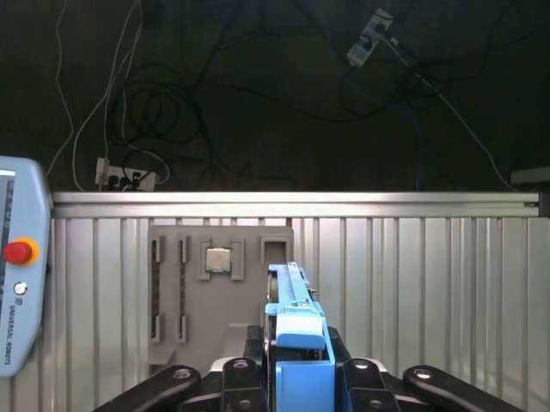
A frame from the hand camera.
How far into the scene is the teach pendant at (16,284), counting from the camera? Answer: 44.9 centimeters.
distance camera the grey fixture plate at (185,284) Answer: 48.3 centimeters.
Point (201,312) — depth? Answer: 48.4 centimeters.
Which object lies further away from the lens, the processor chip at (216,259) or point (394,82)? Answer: Point (394,82).
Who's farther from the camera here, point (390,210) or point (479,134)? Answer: Point (479,134).
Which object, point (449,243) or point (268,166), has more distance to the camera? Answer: Point (268,166).
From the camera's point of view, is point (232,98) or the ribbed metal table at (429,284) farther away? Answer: Point (232,98).
